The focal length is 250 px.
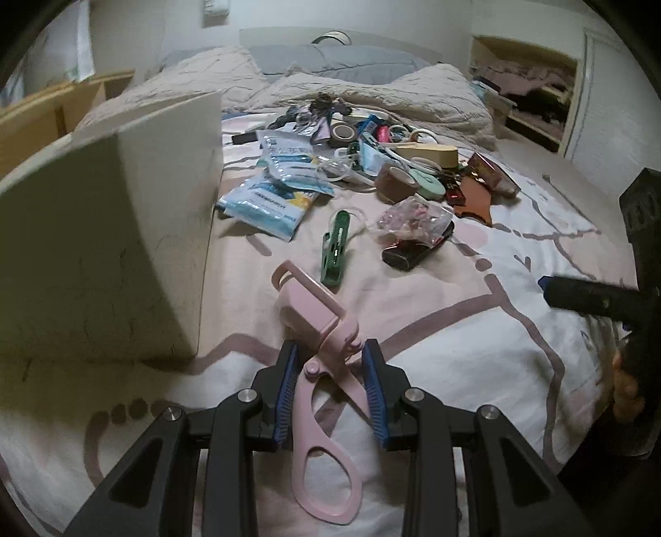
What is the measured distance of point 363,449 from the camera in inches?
3.63

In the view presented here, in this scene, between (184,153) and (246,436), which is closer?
(246,436)

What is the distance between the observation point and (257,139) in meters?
0.392

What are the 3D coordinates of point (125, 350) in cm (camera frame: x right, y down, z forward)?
(-10.6, 3.5, 9.9)

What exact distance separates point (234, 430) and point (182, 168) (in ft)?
0.402

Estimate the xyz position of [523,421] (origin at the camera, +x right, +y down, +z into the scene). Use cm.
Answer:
(10.7, 7.5, 9.2)

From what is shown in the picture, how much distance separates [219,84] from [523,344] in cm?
86.9

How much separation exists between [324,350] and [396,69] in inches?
45.17

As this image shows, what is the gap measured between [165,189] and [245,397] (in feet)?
0.290

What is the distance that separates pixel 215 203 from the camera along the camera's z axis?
0.219 meters

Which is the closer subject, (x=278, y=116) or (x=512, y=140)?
(x=278, y=116)

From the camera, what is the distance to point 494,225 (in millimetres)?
226

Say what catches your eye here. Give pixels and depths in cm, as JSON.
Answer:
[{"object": "green clip", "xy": [337, 250], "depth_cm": 16.2}, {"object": "pink eyelash curler", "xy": [320, 351], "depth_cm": 11.0}, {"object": "bedspread", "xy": [455, 331], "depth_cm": 13.2}, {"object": "cream container", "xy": [124, 231], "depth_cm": 6.3}]

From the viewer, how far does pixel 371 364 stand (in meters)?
0.098

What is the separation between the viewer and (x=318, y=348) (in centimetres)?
11.0

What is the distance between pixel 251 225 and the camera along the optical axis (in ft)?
0.645

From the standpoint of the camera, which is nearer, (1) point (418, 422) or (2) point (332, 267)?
(1) point (418, 422)

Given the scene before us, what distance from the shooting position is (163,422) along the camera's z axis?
0.198 feet
